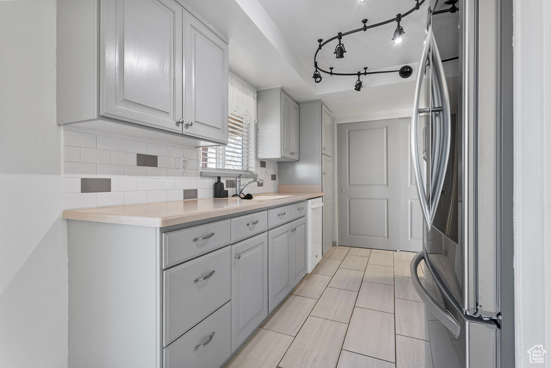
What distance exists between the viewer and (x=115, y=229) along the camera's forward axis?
1.14 metres

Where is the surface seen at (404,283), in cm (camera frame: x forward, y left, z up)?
(276, -138, -106)

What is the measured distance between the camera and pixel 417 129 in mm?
953

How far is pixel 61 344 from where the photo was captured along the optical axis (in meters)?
1.28

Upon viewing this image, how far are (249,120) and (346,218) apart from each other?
251 centimetres

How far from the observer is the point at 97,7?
1.13 metres

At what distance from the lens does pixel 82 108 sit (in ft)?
3.88

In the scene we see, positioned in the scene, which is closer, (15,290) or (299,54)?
(15,290)

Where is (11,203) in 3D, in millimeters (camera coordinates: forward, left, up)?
(1111, 1143, -84)

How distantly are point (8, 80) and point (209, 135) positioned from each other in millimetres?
984

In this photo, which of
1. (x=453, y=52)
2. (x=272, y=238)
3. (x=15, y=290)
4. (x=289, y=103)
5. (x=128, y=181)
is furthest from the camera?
(x=289, y=103)

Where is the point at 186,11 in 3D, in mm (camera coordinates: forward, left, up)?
(1587, 550, 1066)

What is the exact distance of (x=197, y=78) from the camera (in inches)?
66.7

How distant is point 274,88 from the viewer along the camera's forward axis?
3064mm

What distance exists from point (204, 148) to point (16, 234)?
135 centimetres

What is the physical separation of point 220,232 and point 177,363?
603 mm

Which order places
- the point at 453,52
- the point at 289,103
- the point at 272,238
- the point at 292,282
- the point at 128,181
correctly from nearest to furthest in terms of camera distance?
the point at 453,52 → the point at 128,181 → the point at 272,238 → the point at 292,282 → the point at 289,103

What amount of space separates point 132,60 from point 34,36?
431 mm

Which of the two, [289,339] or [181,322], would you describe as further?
[289,339]

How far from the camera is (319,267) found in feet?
10.8

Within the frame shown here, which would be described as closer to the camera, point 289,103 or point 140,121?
point 140,121

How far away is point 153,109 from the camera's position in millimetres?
1391

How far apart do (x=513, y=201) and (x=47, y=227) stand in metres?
1.79
